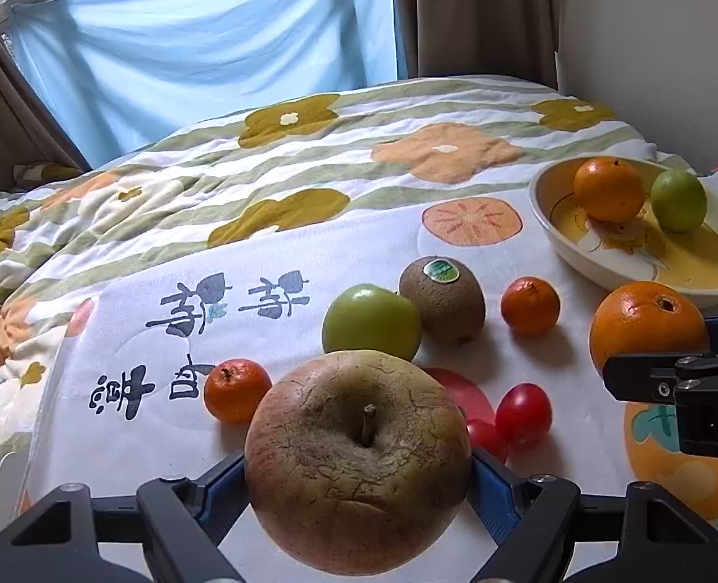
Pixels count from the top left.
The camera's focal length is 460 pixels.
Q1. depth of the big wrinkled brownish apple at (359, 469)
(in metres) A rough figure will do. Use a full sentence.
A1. Relative to the camera, the big wrinkled brownish apple at (359, 469) sits at a depth of 0.11 metres.

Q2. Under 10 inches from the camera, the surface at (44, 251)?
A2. No

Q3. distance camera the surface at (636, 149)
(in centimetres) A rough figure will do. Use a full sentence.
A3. From the viewpoint of this photo, the surface at (636, 149) is 78 centimetres away.

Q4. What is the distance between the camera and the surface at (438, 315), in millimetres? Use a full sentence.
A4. Measured from the camera, the surface at (438, 315) is 257 millimetres away.

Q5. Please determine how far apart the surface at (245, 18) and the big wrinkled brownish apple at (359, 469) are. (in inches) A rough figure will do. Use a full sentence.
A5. Between the surface at (245, 18) and the big wrinkled brownish apple at (359, 469), the distance is 63 inches.

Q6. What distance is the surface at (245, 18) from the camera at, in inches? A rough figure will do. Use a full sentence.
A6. The surface at (245, 18) is at a depth of 52 inches.

